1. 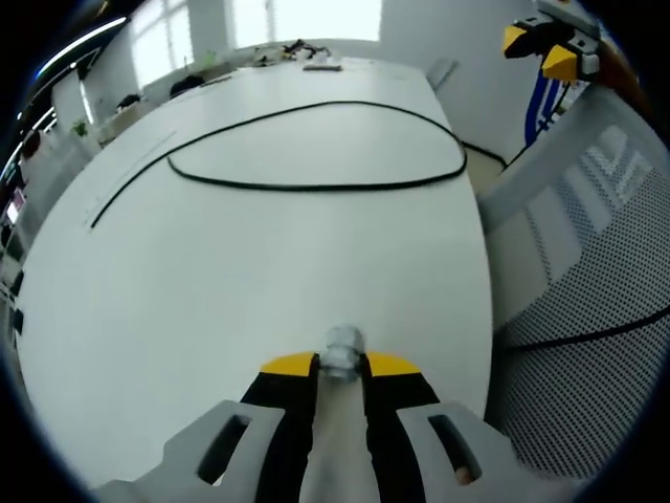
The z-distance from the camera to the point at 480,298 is 147 millimetres.
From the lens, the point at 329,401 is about 106 millimetres away.
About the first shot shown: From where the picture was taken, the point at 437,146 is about 284 millimetres away.
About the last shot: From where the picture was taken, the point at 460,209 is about 204 millimetres away.
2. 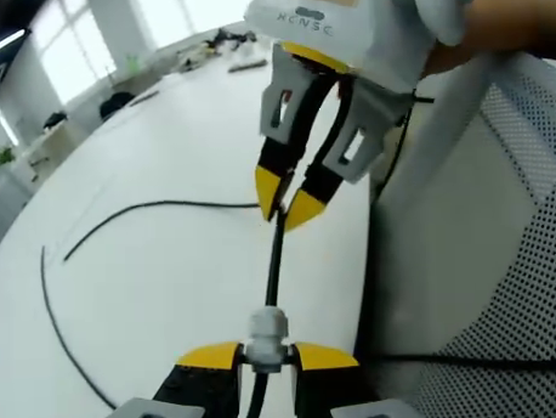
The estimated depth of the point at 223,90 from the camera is 768 millimetres.
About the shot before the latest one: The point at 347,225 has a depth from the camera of 183 millimetres.
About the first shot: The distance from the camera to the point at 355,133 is 286 millimetres.
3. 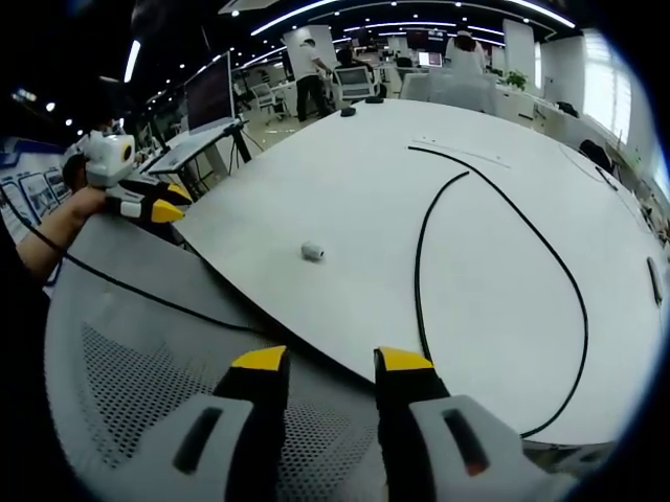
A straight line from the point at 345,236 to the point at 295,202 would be 146 millimetres long.
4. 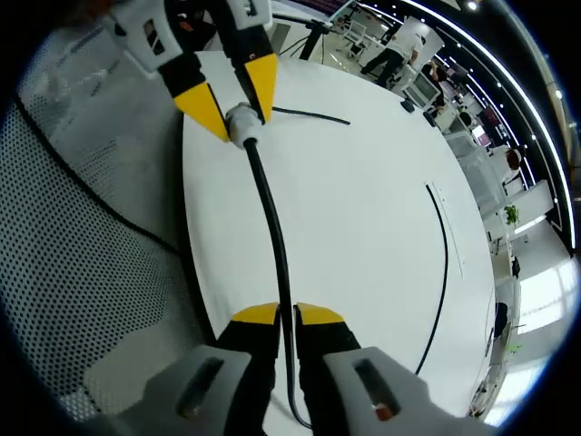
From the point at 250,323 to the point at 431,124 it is 1091 millimetres.
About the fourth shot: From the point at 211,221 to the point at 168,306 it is 98 millimetres.
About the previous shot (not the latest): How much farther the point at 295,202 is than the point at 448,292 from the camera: 180 millimetres.
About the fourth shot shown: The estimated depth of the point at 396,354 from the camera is 207 millimetres.
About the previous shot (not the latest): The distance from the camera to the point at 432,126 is 600 millimetres.
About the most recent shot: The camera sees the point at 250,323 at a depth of 77 millimetres.
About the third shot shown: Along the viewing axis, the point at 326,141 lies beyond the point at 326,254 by 298 millimetres.
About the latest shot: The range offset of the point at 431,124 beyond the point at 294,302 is 494 millimetres.
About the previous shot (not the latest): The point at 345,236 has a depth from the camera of 340 millimetres.
